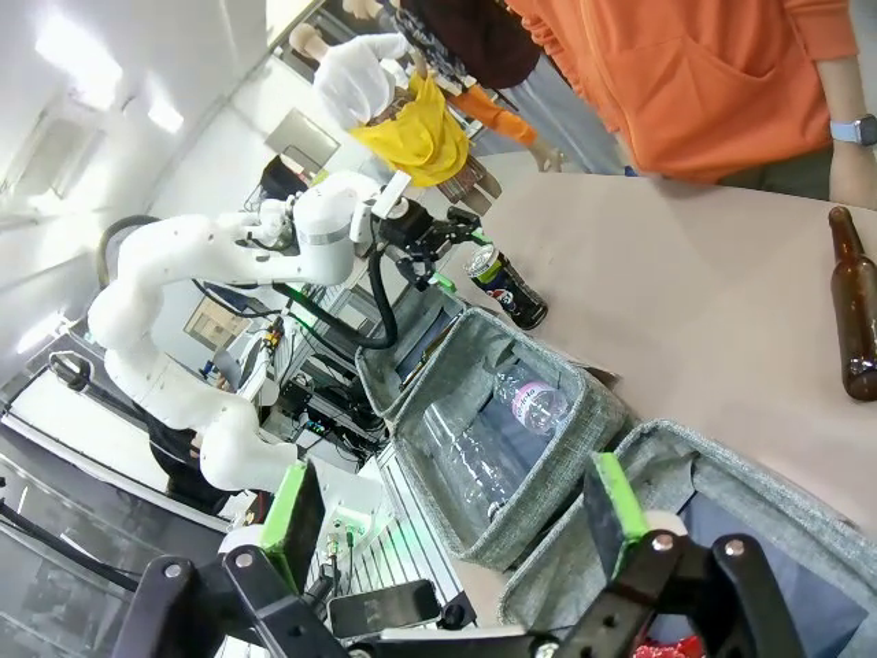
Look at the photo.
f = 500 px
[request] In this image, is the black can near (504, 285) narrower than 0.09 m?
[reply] Yep.
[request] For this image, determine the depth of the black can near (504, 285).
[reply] ~0.688 m.
